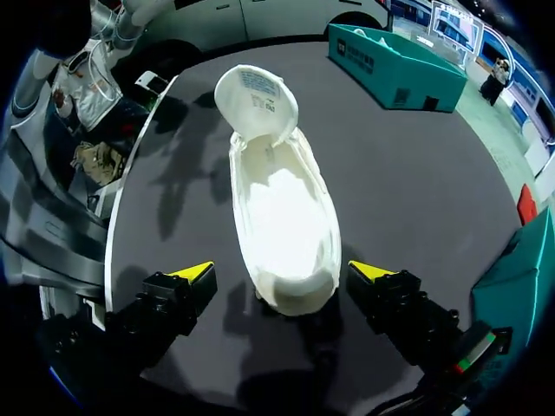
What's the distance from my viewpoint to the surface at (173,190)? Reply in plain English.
The estimated depth of the surface at (173,190) from the camera is 11.0 in.
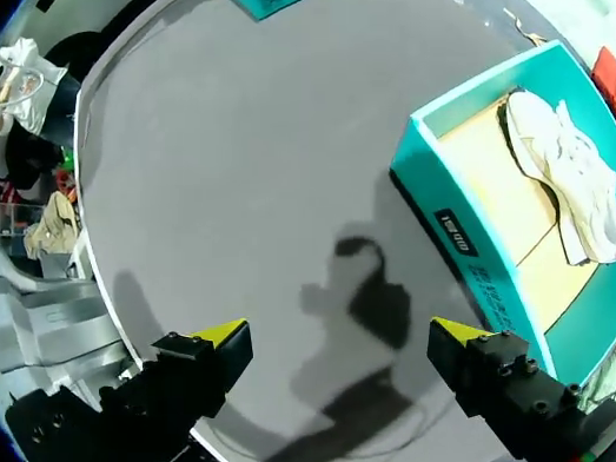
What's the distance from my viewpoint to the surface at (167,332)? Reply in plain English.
The estimated depth of the surface at (167,332) from the camera is 14.9 in.
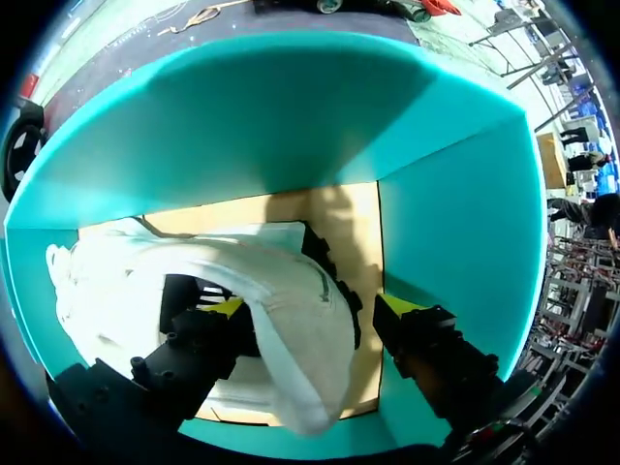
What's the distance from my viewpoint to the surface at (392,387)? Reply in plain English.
The estimated depth of the surface at (392,387) from the camera is 5.7 in.
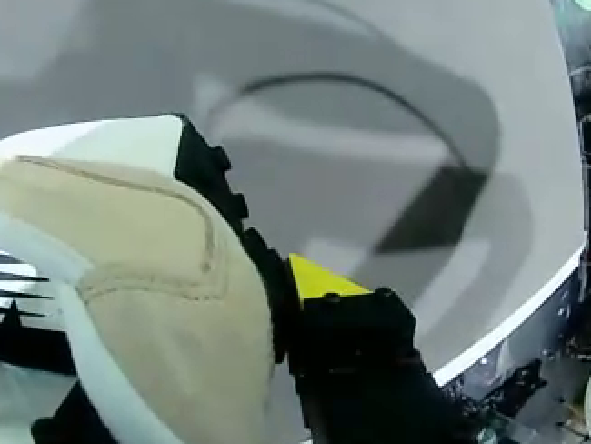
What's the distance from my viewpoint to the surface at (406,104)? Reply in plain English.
The estimated depth of the surface at (406,104) from the camera is 16.4 in.
